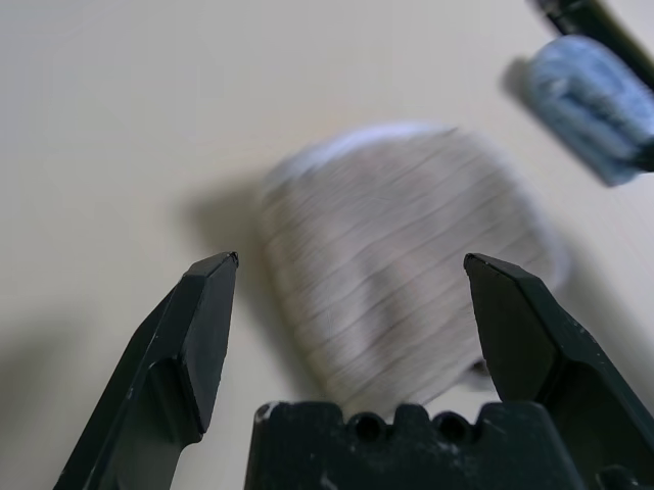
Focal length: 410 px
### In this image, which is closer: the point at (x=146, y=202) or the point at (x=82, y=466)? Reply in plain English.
Measured from the camera, the closer of the point at (x=146, y=202) and the point at (x=82, y=466) is the point at (x=82, y=466).

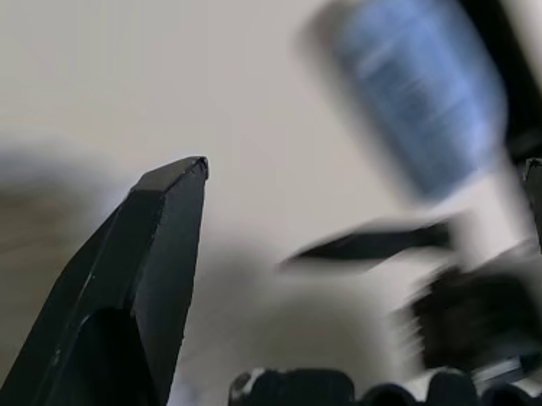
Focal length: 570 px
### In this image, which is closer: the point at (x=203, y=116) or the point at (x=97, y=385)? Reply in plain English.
Measured from the camera, the closer of the point at (x=203, y=116) and the point at (x=97, y=385) is the point at (x=97, y=385).

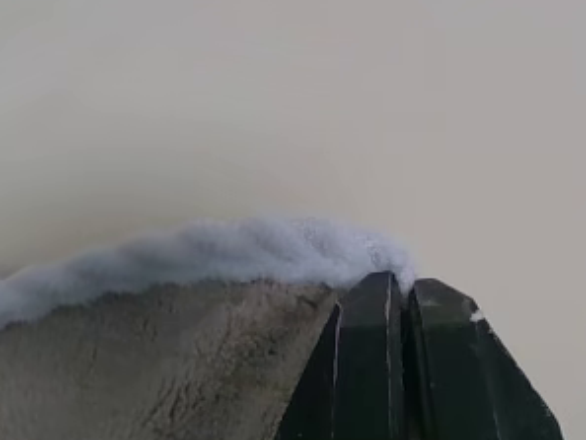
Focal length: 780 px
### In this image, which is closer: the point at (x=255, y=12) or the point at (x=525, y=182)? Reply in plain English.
Measured from the camera, the closer of the point at (x=255, y=12) and the point at (x=525, y=182) is the point at (x=525, y=182).

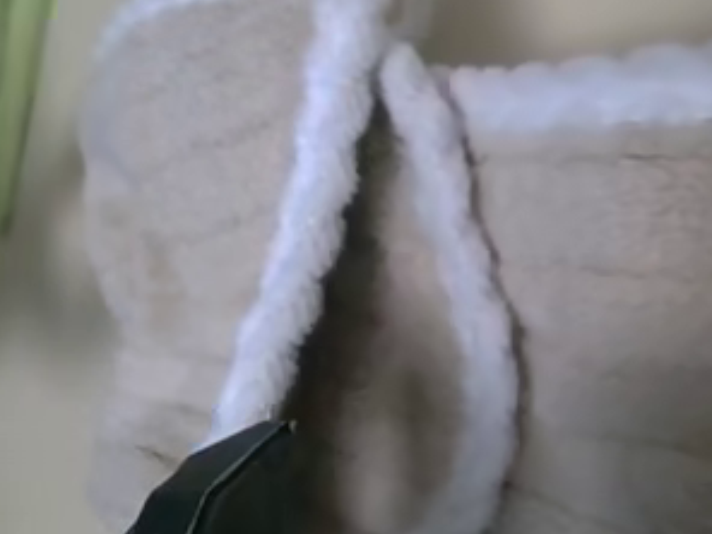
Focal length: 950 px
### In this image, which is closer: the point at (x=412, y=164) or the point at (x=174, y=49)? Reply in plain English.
Measured from the camera, the closer of the point at (x=412, y=164) and the point at (x=174, y=49) is the point at (x=412, y=164).

